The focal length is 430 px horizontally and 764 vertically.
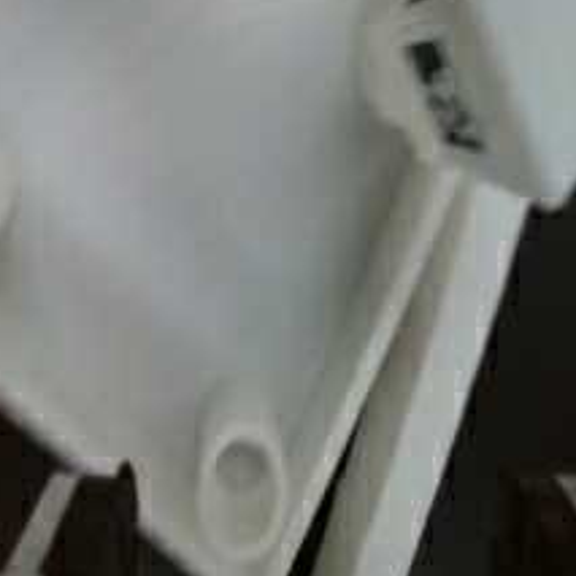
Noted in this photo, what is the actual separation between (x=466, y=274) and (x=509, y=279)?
2.04 inches

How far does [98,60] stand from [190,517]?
10.0 cm

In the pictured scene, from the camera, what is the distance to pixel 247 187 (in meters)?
0.168

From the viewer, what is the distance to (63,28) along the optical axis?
0.150m

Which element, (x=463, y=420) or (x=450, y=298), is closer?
(x=450, y=298)

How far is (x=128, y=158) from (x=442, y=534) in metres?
0.173

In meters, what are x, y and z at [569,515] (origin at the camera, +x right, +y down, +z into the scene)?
(0.048, 0.022, 0.074)

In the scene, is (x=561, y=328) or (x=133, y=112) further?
(x=561, y=328)

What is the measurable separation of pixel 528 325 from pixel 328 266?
0.100 meters

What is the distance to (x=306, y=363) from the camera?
18.1cm

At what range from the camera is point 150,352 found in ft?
0.559

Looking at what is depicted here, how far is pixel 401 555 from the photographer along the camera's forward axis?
6.75 inches

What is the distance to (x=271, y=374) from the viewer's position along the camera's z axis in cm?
17.9

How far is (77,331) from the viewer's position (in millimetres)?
165

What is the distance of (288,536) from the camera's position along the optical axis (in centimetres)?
16.2

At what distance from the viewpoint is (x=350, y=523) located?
18.1cm

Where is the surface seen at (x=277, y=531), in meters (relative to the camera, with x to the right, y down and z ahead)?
(-0.004, 0.051, 0.159)

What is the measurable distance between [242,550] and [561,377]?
0.160m

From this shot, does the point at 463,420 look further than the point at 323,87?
Yes

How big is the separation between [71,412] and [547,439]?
0.214 meters

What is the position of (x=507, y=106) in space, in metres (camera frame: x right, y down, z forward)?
(0.045, -0.021, 0.088)
